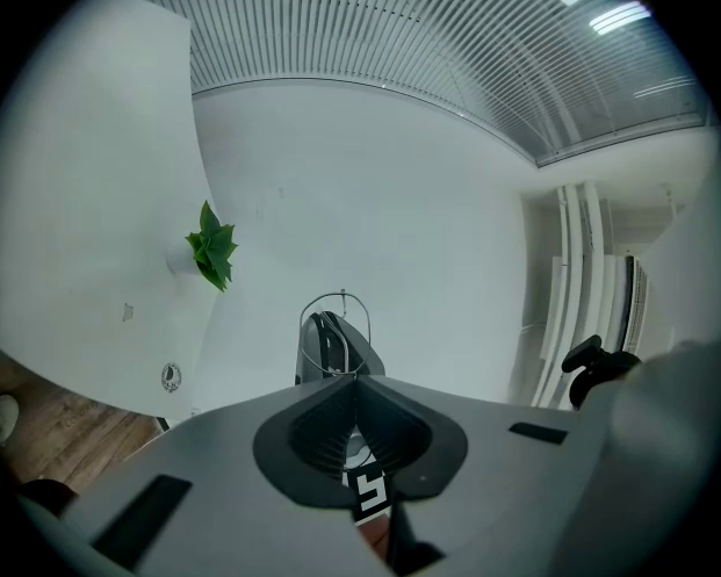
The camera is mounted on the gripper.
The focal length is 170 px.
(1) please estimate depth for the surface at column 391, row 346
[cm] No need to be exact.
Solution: 72
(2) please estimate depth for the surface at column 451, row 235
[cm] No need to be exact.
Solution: 73
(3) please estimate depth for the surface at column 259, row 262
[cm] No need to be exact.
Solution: 58
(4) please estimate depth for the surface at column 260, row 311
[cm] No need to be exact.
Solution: 59
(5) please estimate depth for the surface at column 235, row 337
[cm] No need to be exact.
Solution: 56
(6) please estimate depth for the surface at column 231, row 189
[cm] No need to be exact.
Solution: 52
